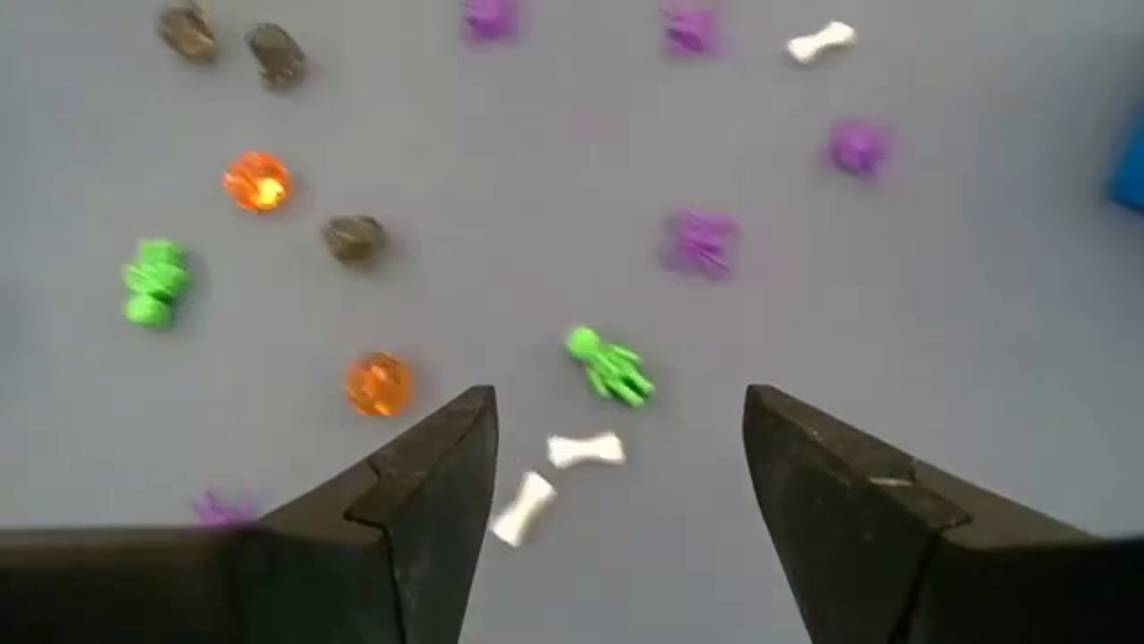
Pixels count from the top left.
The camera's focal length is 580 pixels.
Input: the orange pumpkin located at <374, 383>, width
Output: approx. 2.5 cm
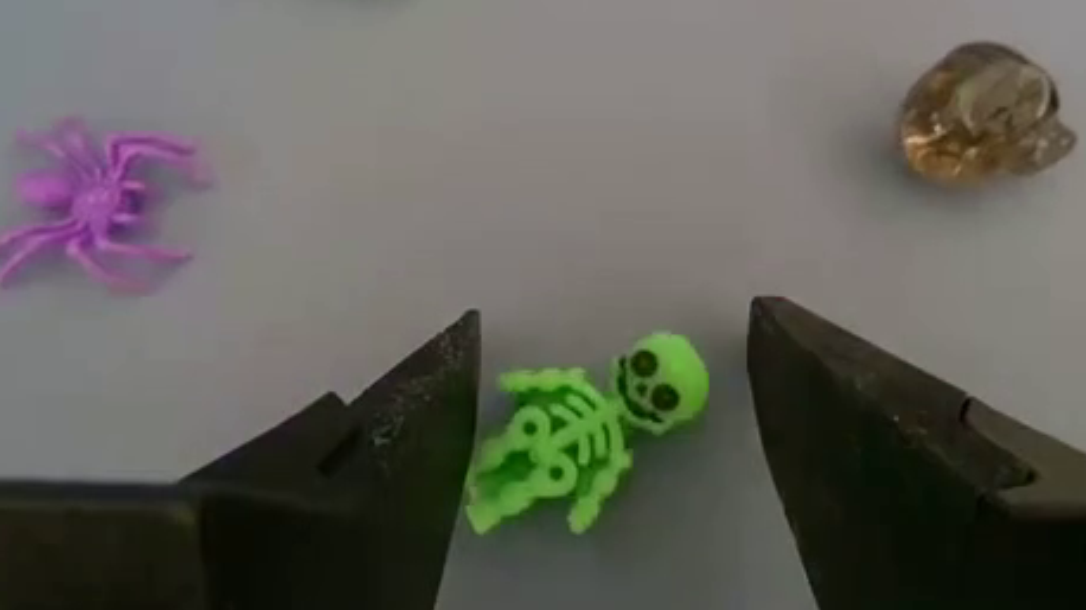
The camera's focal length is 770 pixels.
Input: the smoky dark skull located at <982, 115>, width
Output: approx. 2.2 cm
